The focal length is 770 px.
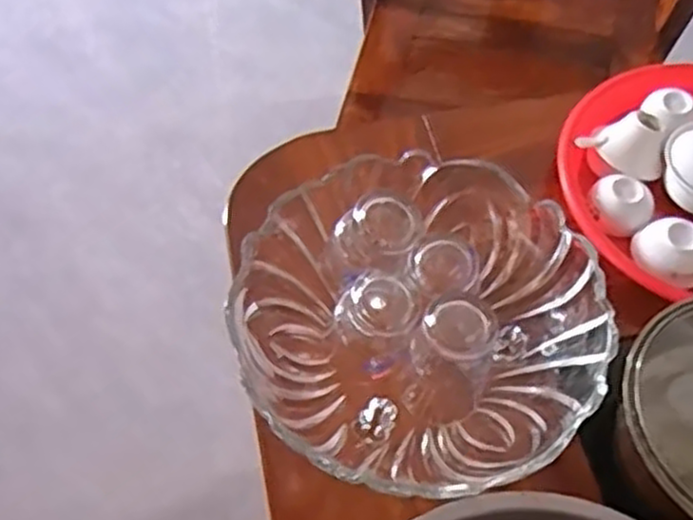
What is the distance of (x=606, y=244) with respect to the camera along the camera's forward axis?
60.9cm

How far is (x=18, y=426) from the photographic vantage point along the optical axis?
4.209ft

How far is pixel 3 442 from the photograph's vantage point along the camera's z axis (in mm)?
1267

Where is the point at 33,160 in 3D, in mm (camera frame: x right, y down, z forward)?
(-633, -202, 1559)

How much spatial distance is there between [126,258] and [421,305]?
1.101 meters

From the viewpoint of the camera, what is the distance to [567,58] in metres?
1.242

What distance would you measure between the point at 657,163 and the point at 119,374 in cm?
100.3

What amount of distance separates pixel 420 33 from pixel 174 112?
0.651 metres

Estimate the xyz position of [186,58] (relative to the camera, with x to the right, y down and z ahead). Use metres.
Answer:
(-0.368, -0.465, 1.773)

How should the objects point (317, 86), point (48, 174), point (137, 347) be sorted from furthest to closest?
point (317, 86), point (48, 174), point (137, 347)

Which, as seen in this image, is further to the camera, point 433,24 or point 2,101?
point 2,101

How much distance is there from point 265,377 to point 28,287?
1.068 m

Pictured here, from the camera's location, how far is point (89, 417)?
129.8 centimetres

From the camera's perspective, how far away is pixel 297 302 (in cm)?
52.2

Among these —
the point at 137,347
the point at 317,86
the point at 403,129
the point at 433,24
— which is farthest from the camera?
the point at 317,86

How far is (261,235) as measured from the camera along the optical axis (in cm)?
50.3

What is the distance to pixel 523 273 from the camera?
0.534m

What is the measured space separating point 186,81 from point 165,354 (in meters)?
0.674

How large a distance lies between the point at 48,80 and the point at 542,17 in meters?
1.022

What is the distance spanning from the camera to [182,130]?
1.615 metres

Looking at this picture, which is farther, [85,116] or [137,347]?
[85,116]

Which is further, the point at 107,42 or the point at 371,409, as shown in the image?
the point at 107,42

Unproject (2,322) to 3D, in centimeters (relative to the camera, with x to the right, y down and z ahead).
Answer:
(-61.3, 11.2, 137.1)
